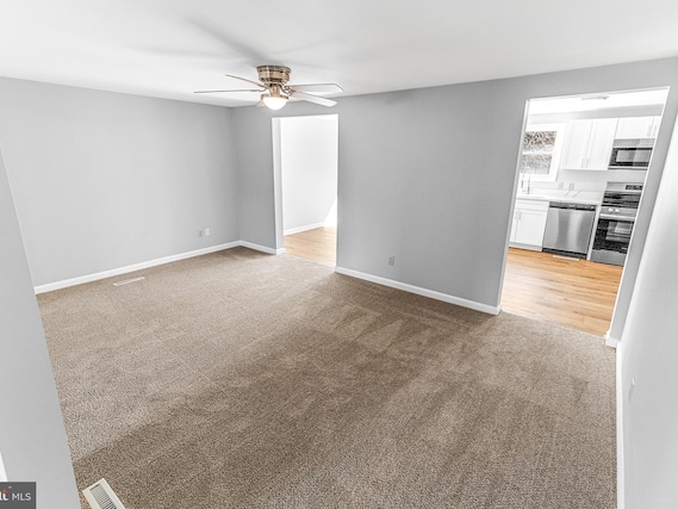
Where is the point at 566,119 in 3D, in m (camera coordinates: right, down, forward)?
(3.78, -2.24, 5.78)

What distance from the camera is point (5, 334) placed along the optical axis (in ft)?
3.66

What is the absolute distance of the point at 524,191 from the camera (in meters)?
6.54

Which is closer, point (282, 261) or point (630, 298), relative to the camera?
point (630, 298)

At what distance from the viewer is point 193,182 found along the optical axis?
5.34 metres

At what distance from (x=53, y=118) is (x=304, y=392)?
417 cm

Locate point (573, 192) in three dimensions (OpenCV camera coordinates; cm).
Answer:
(411, -108, 609)

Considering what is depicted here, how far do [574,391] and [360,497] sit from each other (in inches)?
72.4

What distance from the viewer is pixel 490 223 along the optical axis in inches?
142

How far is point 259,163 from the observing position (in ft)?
18.2

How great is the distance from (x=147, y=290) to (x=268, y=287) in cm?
149

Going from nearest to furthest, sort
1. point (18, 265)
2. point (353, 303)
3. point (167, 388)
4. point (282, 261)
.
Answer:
1. point (18, 265)
2. point (167, 388)
3. point (353, 303)
4. point (282, 261)

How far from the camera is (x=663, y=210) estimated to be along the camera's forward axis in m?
2.32

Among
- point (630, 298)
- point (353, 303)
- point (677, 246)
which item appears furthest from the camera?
point (353, 303)

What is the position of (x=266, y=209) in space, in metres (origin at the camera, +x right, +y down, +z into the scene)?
(-1.20, -0.74, 5.65)

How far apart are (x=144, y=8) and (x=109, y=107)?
3.26 m

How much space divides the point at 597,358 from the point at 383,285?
230 cm

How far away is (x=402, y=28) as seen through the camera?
6.42 ft

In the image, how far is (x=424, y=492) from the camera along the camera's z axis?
176cm

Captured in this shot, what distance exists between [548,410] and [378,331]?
4.82ft

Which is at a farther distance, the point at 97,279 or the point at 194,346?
the point at 97,279

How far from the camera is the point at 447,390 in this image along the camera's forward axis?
8.30 ft

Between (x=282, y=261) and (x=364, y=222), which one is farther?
(x=282, y=261)
